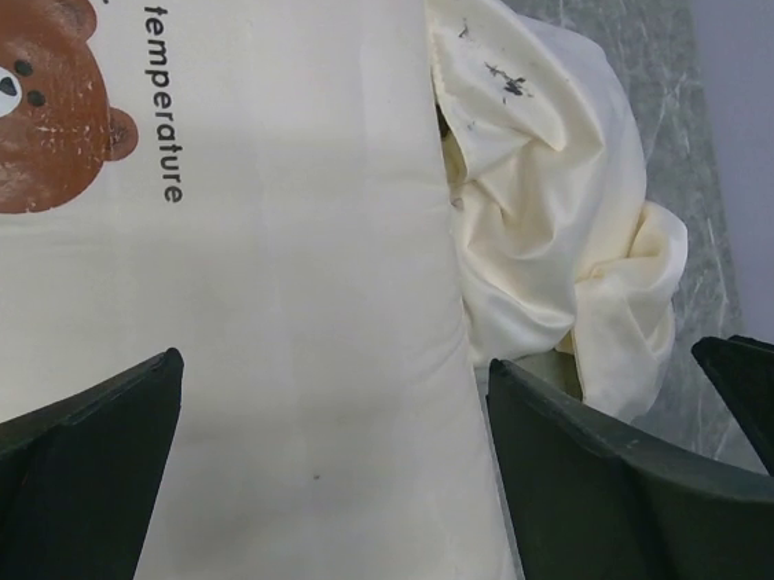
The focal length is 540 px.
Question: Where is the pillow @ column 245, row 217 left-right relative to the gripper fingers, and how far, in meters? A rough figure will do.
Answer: Left: 0.05 m.

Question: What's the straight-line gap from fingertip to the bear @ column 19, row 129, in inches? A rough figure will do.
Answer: 7 in.

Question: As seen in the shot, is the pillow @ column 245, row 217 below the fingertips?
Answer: No.

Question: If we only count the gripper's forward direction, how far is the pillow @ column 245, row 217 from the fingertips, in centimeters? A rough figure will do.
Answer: 11 cm.

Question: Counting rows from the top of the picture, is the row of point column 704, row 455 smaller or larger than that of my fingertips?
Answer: Larger.

